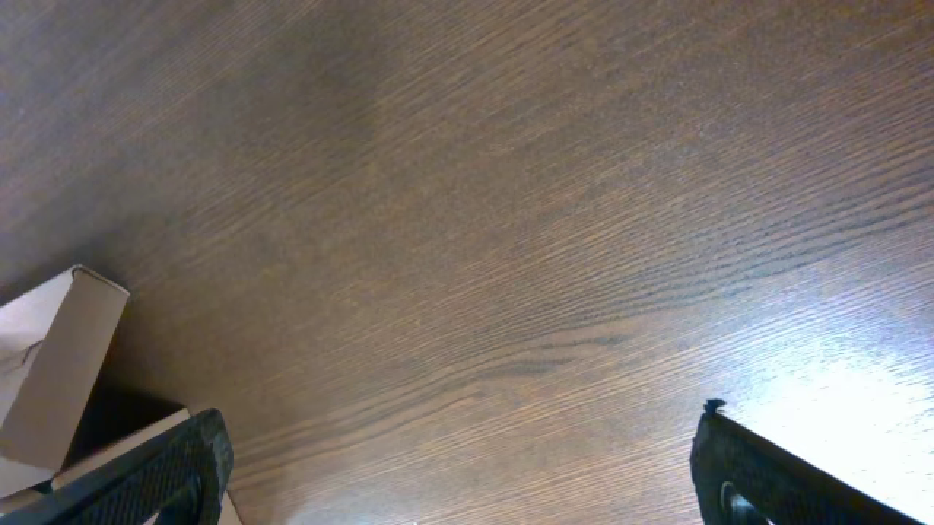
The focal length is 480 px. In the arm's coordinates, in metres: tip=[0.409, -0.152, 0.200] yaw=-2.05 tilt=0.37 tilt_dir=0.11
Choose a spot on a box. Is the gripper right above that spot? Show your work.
Box: at (60, 320)
Where the gripper would land: (534, 277)
Offset right in the image ≈ -0.304 m
Offset up in the image ≈ -0.033 m
Image right, in the arm's axes = (cos(yaw), sin(yaw)) = (cos(-2.05), sin(-2.05)) = (-0.461, -0.887)
Image up, in the arm's axes = (-sin(yaw), cos(yaw)) = (0.887, -0.461)
Move = offset right * image right + offset up * image up = -0.304 * (-0.461, -0.887) + (-0.033) * (0.887, -0.461) = (0.111, 0.285) m
Target = tip + move = (0.409, -0.152) + (0.111, 0.285) = (0.520, 0.133) m
Length of the move = sqrt(0.111^2 + 0.285^2) = 0.306 m
Lined up (within 0.02 m)? 0.306 >= 0.02, so no
